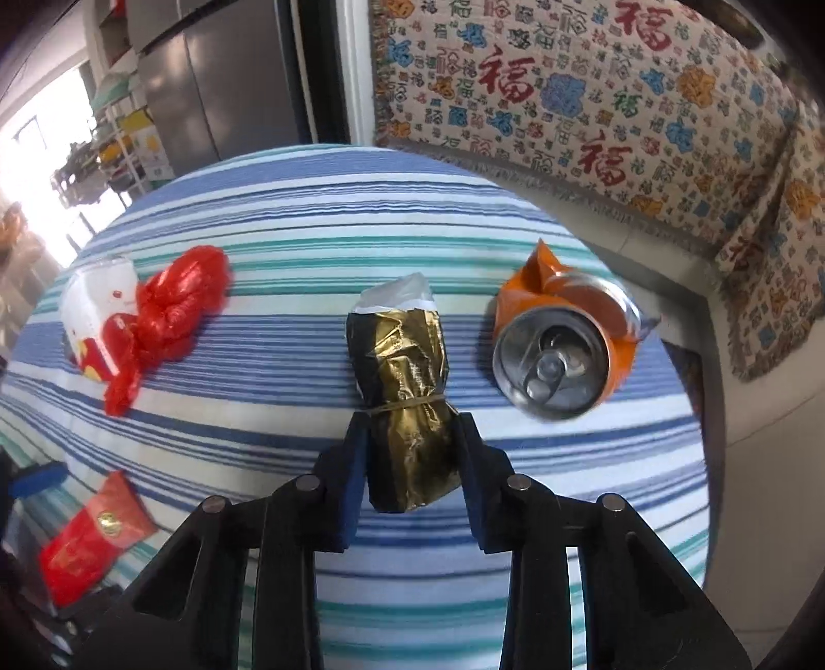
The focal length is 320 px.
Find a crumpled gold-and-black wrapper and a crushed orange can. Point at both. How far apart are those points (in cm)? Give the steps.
Crumpled gold-and-black wrapper: pixel (402, 371), depth ≈ 10.4 cm
Crushed orange can: pixel (562, 340), depth ≈ 11.0 cm
Difference across the image ≈ 6.0 cm
Depth difference = 11.0 - 10.4 = 0.6 cm
Total distance = √(difference across the image² + depth difference²) = √(6.0² + 0.6²) = 6.0 cm
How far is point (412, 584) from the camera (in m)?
0.087
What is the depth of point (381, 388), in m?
0.104
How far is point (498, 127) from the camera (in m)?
0.558
